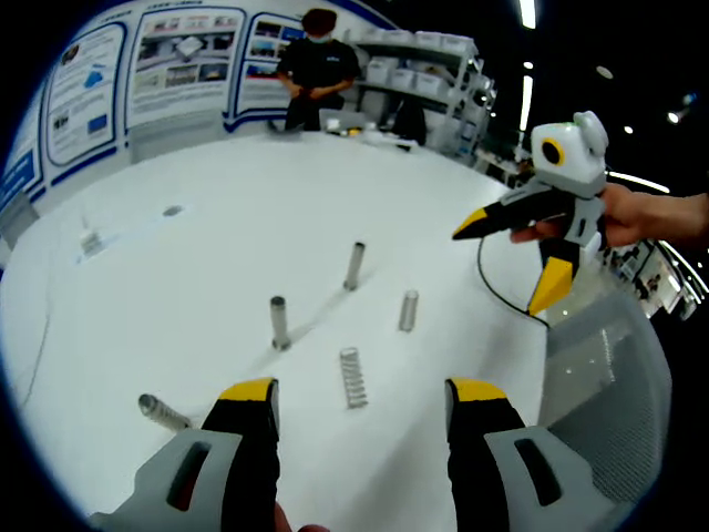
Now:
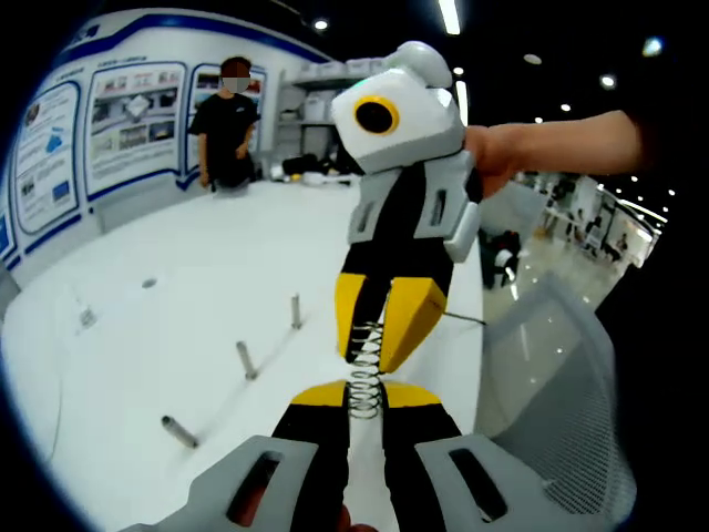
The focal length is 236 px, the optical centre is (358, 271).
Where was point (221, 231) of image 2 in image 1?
[267, 169]
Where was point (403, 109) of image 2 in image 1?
moved
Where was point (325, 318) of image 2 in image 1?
[385, 283]
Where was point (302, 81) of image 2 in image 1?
[367, 43]
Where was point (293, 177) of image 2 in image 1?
[350, 133]
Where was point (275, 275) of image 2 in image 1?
[327, 222]
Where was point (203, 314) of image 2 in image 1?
[232, 253]
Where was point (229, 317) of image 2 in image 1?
[265, 261]
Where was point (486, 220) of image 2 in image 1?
hidden
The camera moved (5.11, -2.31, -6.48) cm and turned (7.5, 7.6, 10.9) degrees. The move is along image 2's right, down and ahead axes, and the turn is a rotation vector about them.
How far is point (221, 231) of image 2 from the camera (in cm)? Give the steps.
Match in image 1: (267, 169)
Lens distortion: too large to triangulate
Estimated depth ≈ 58.5 cm
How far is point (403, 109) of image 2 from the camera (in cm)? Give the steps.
Match in image 1: it moved, so can't triangulate
Estimated depth ≈ 10.6 cm
